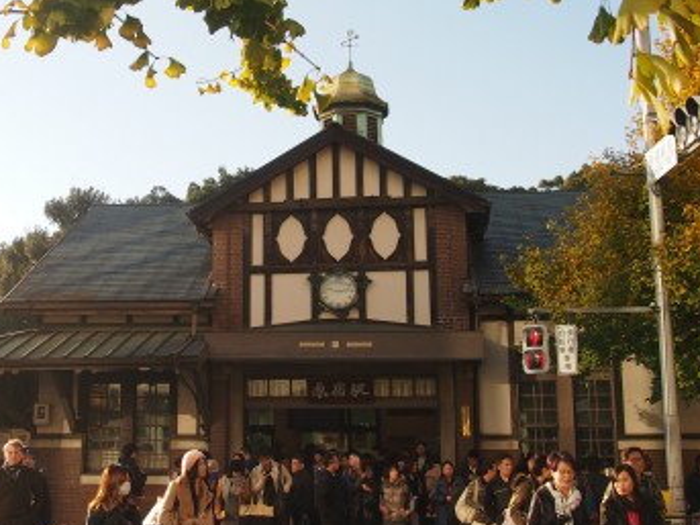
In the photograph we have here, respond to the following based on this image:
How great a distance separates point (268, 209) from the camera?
73.8 feet

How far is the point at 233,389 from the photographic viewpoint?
22.0 meters

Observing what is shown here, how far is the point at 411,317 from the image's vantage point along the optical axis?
72.0 feet

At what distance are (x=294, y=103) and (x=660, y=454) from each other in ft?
54.3

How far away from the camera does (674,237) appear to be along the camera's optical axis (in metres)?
16.5

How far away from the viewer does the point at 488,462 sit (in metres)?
21.6

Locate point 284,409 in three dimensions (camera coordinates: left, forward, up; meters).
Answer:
(1.38, 22.83, -3.10)

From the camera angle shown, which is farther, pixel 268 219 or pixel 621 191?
pixel 268 219

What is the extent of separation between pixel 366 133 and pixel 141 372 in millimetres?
9952

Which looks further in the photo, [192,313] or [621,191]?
[192,313]

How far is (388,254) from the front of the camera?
875 inches

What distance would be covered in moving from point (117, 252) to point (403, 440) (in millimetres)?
8047

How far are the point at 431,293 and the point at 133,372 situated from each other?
6.34 m

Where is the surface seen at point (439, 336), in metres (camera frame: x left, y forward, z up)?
(-1.69, 20.76, -1.39)

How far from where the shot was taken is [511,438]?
71.1 ft

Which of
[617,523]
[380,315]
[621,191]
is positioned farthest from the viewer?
[380,315]

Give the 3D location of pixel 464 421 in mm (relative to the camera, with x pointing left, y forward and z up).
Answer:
(-2207, 21398, -3096)

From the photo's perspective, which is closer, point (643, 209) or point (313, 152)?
point (643, 209)

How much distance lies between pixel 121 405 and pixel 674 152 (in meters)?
12.8

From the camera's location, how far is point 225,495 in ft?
52.4

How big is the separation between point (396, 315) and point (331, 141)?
3823 millimetres

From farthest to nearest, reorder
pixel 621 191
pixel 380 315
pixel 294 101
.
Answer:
1. pixel 380 315
2. pixel 621 191
3. pixel 294 101

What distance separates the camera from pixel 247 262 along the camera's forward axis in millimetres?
22450
